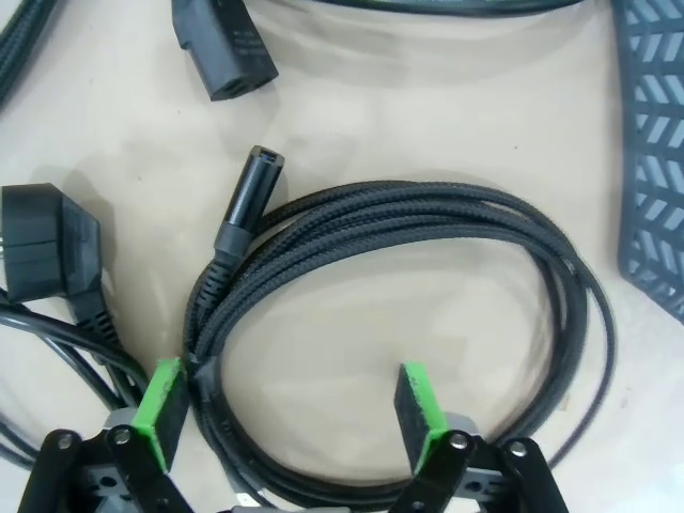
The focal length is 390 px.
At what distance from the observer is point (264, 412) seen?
153mm

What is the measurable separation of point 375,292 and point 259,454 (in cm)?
9.1

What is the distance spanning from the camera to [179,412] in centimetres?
11.5

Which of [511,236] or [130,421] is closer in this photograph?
[130,421]

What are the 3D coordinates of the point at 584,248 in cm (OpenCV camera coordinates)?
(10.2, -0.8, 14.3)

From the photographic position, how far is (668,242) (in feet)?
0.372

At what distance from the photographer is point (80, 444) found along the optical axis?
78 mm

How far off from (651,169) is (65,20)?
0.224 m

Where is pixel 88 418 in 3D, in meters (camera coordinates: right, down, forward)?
(-0.120, 0.072, 0.146)

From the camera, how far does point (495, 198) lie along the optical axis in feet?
0.409

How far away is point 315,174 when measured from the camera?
0.121m

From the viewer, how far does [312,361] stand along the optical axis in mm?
146

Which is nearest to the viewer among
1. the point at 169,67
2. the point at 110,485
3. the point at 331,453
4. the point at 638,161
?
the point at 110,485

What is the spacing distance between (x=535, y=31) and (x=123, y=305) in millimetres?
181

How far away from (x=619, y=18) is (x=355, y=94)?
0.396 feet

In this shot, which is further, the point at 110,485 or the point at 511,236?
the point at 511,236

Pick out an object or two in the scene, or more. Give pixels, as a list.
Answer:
- braided cable (428, 208)

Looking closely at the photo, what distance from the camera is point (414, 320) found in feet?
0.473
